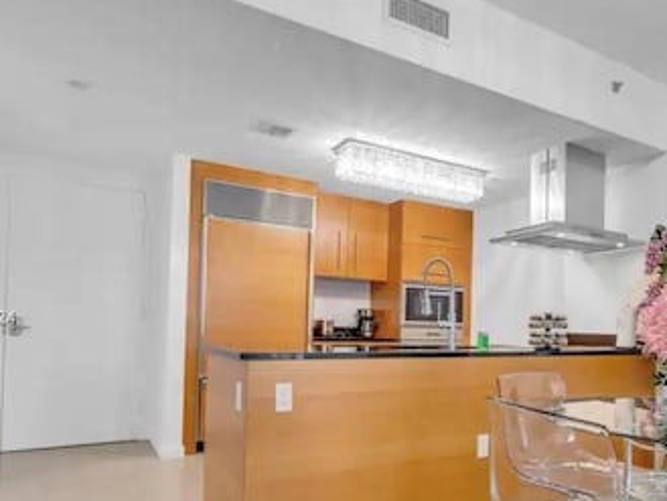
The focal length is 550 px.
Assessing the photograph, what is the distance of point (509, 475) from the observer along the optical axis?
2013 millimetres

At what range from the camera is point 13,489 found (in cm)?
338

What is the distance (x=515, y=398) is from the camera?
83.3 inches

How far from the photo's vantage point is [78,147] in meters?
4.31

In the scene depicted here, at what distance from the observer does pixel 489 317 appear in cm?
524

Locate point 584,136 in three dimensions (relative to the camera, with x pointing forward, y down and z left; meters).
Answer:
(3.34, -0.69, -1.58)

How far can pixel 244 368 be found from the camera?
2.28 meters

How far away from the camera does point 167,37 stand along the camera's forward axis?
2.63m

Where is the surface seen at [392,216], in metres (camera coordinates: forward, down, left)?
(5.35, -0.31, -0.60)

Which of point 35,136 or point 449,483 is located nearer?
point 449,483

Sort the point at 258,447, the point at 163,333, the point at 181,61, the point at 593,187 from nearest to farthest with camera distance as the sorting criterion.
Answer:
1. the point at 258,447
2. the point at 181,61
3. the point at 593,187
4. the point at 163,333

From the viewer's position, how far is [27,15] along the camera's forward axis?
101 inches

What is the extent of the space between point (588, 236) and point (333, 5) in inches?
80.1

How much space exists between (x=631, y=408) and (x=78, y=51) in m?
2.99

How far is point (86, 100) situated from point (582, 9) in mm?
2746

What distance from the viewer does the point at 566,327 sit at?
13.0ft

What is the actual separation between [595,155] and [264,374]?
270 centimetres

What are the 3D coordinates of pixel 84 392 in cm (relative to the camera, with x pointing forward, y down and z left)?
(455, 116, 195)

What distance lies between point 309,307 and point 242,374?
7.53 feet

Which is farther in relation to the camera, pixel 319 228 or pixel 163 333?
pixel 319 228

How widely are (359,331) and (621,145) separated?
2.97 m

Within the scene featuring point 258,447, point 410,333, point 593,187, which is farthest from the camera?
point 410,333

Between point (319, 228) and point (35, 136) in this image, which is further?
point (319, 228)
